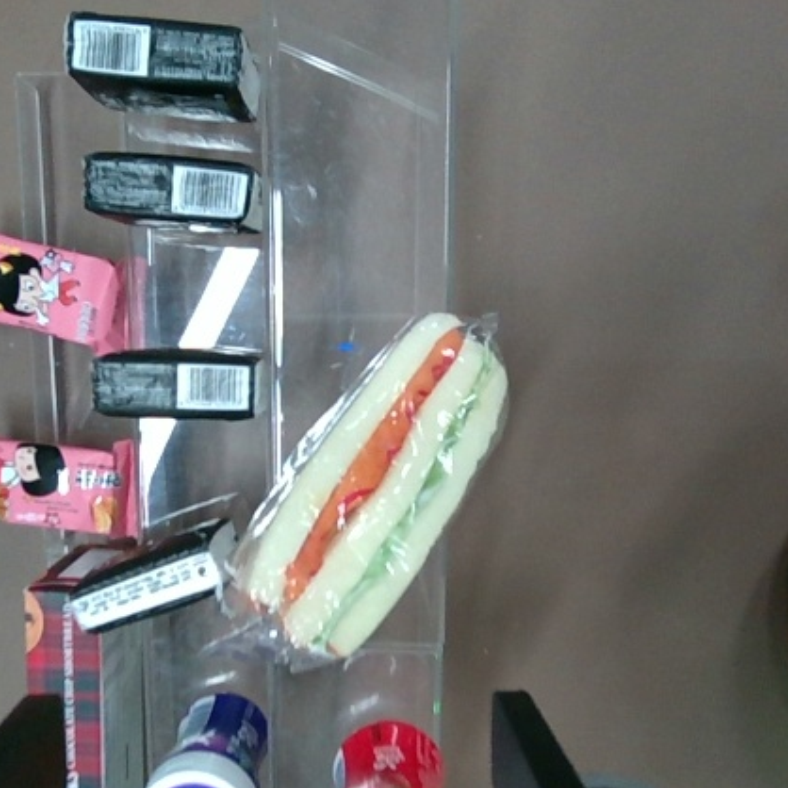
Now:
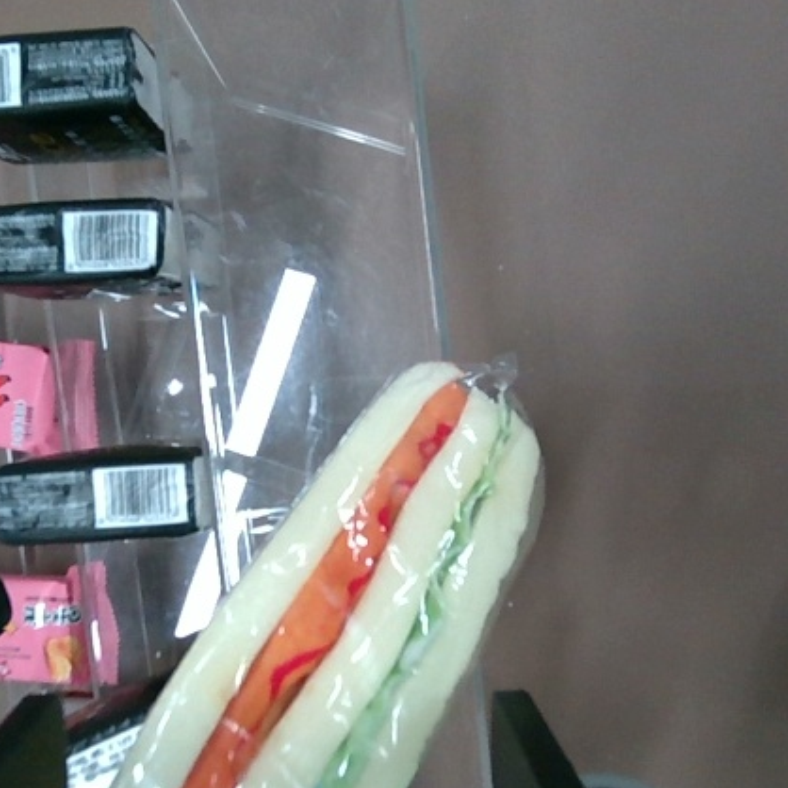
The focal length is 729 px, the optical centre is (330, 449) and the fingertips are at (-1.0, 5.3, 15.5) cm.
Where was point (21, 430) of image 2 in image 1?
[86, 327]
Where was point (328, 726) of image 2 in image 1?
[376, 532]
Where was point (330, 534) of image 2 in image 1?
[376, 420]
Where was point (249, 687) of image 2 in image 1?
[331, 504]
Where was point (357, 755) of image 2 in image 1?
[390, 550]
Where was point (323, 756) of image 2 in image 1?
[374, 546]
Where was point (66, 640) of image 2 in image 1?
[110, 499]
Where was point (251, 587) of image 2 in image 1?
[328, 448]
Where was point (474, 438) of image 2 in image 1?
[467, 367]
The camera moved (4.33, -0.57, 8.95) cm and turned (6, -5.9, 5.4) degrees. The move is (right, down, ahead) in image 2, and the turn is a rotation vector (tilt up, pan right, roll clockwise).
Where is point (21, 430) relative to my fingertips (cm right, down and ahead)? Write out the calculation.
Match in image 1: (86, 327)
Lens distortion: small
With the camera's turn undone = (86, 327) rotated by (-6, 5.9, -5.4) degrees = (163, 426)
Parallax in x = 163 − 21 = 142 px
Pixels from centre = 163 − 330 = -167 px
Depth = (focal length × move right − pixels from centre × move ahead) ÷ parallax = (729 × 4.33 − (-167) × 8.95) ÷ 142 = (3156.57 − (-1494.65)) ÷ 142 = 4651.22 ÷ 142 = 32.8 cm
Right of the camera = (x − centre x) × depth ÷ focal length = (21 − 330) × 32.8 ÷ 729 = -13.9 cm
Down from the camera = (y − centre y) × depth ÷ focal length = (430 − 449) × 32.8 ÷ 729 = -0.9 cm
From the fingertips = (right, down, depth) − fingertips = (-13.9, -0.9, 32.8) − (-1.0, 5.3, 15.5) = (-12.9, -6.2, 17.3) cm
Would the fingertips close on that exact spot? no
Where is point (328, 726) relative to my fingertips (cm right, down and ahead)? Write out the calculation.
Match in image 1: (376, 532)
Lens distortion: small
With the camera's turn undone = (376, 532) rotated by (-6, 5.9, -5.4) degrees = (465, 604)
Parallax in x = 465 − 328 = 137 px
Pixels from centre = 465 − 330 = 135 px
Depth = (focal length × move right − pixels from centre × move ahead) ÷ parallax = (729 × 4.33 − 135 × 8.95) ÷ 137 = (3156.57 − 1208.25) ÷ 137 = 1948.32 ÷ 137 = 14.2 cm
Right of the camera = (x − centre x) × depth ÷ focal length = (328 − 330) × 14.2 ÷ 729 = 0.0 cm
Down from the camera = (y − centre y) × depth ÷ focal length = (726 − 449) × 14.2 ÷ 729 = 5.4 cm
From the fingertips = (right, down, depth) − fingertips = (0.0, 5.4, 14.2) − (-1.0, 5.3, 15.5) = (1.0, 0.1, -1.3) cm
Would the fingertips close on that exact spot? yes
